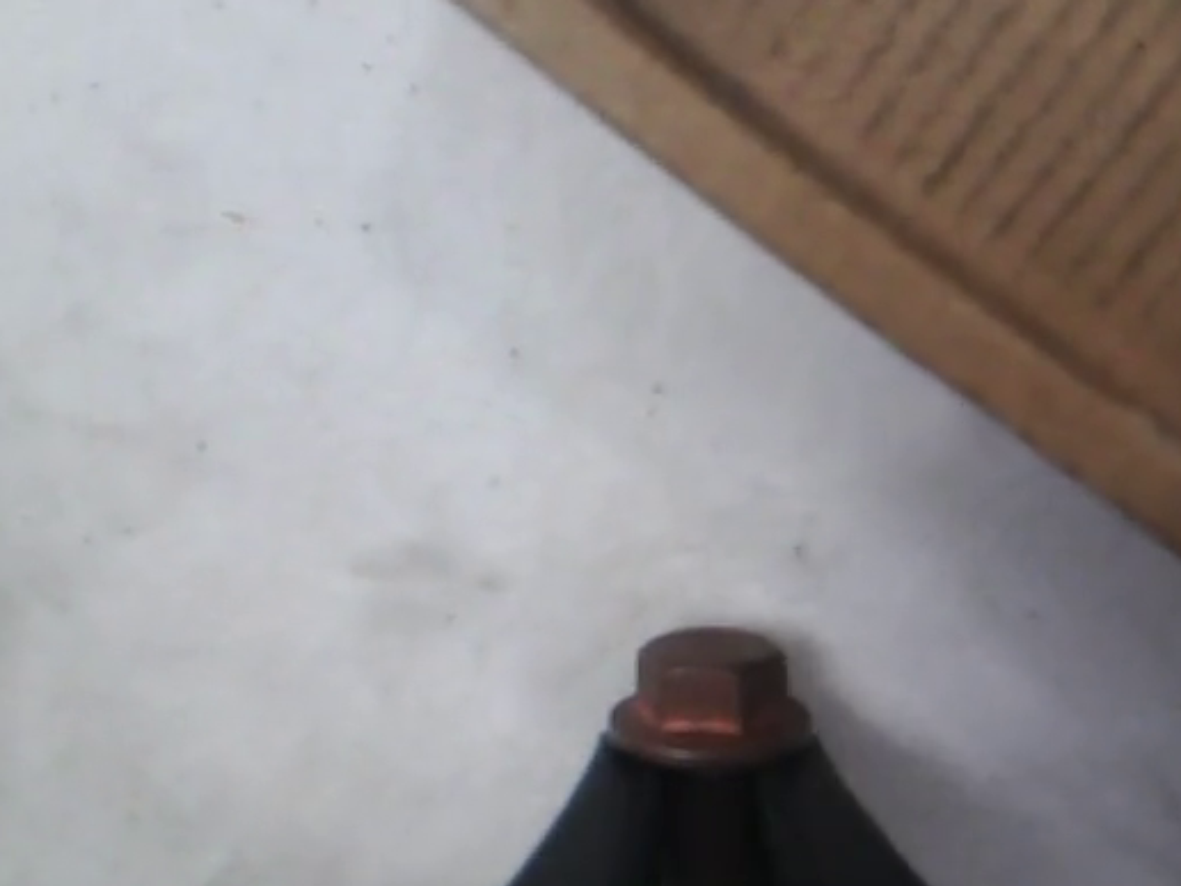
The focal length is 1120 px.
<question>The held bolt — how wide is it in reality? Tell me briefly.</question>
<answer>Just about 1.8 cm.</answer>
